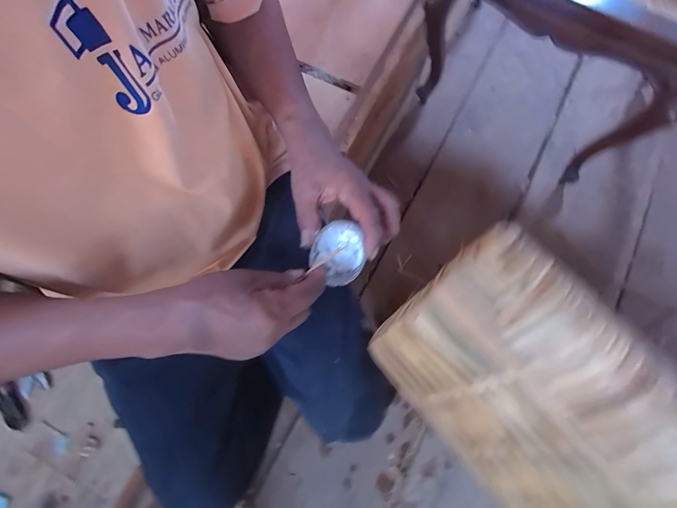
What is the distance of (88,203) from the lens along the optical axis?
235mm

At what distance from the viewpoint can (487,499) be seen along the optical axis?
67.9cm

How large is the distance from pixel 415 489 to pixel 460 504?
0.310ft

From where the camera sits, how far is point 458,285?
189 mm

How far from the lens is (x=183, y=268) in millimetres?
320

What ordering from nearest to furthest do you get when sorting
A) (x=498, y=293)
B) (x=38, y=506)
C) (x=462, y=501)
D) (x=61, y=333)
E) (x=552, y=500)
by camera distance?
(x=498, y=293) < (x=552, y=500) < (x=61, y=333) < (x=38, y=506) < (x=462, y=501)

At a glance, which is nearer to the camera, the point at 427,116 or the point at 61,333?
the point at 61,333

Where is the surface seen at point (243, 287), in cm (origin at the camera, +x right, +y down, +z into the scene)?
(-7.1, 2.5, 23.7)

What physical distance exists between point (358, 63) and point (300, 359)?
0.580 meters

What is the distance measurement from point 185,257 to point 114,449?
36.8 cm

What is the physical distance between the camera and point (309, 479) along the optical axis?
27.36 inches

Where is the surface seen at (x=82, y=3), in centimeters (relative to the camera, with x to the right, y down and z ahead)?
(-13.9, -13.6, 17.3)

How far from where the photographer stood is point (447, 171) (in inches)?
38.35

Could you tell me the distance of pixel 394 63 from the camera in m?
0.739

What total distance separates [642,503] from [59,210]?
0.384 m

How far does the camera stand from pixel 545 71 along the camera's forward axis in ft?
3.407

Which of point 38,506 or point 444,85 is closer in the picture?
point 38,506

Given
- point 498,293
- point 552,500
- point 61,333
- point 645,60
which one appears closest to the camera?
point 498,293

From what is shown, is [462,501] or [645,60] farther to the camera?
[462,501]

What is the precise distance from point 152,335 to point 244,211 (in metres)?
0.165

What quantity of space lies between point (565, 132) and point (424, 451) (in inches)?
40.18

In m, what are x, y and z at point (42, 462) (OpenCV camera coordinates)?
(-0.424, 0.299, 0.455)

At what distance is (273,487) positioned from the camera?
27.49 inches
